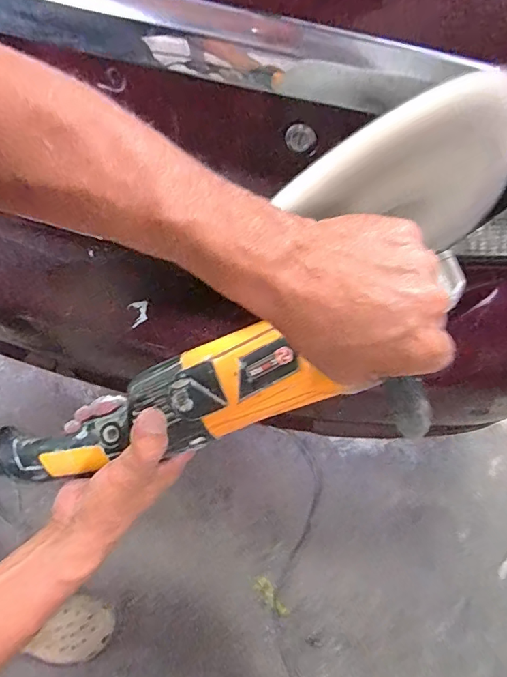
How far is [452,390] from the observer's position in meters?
0.69

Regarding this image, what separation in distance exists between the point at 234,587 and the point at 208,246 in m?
1.00

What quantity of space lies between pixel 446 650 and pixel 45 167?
1.17m

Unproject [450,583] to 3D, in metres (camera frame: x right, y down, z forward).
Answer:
(0.439, 0.544, 1.054)

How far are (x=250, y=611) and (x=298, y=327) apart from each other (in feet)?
3.20

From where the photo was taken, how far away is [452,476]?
114.9cm

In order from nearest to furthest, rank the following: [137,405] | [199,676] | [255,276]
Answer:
1. [255,276]
2. [137,405]
3. [199,676]

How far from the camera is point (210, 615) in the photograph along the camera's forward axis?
3.392 ft

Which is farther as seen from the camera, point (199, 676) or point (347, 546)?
point (347, 546)

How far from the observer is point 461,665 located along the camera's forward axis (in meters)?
0.98

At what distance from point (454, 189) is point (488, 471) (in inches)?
38.53

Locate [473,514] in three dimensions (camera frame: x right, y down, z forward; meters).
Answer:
(0.517, 0.413, 1.115)

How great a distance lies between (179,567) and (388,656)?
0.48 m

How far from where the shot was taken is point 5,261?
638 millimetres

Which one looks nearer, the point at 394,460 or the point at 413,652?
the point at 413,652

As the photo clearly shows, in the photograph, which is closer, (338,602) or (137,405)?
(137,405)

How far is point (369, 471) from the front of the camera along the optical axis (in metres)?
1.17

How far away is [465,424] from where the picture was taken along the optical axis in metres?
0.73

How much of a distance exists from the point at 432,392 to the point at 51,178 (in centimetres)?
60.5

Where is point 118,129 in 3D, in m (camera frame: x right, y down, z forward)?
(-0.069, -0.106, 0.251)

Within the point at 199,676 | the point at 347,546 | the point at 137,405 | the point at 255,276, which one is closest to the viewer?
the point at 255,276

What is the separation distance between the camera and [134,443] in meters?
0.35

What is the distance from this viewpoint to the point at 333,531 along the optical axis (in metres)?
1.12
